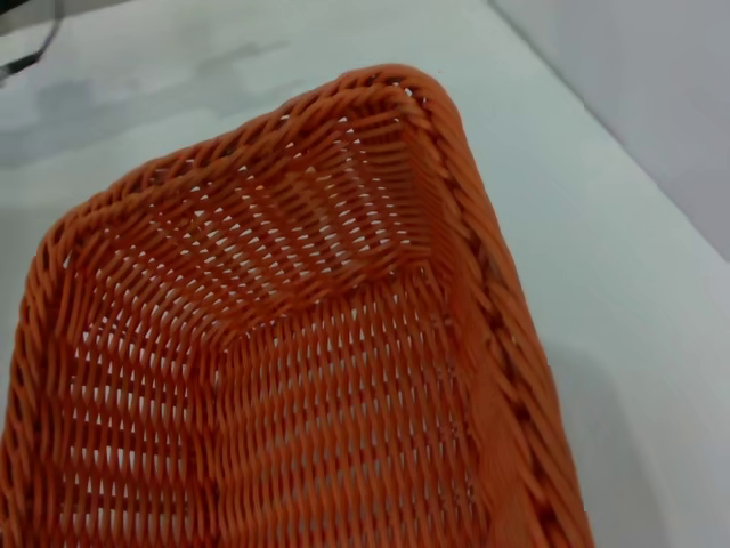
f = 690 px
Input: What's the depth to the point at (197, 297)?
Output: 403 mm
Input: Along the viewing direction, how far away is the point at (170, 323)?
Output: 397 mm
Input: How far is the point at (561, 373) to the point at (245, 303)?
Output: 190 mm
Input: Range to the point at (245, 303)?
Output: 419 mm
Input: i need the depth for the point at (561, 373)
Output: 394 mm
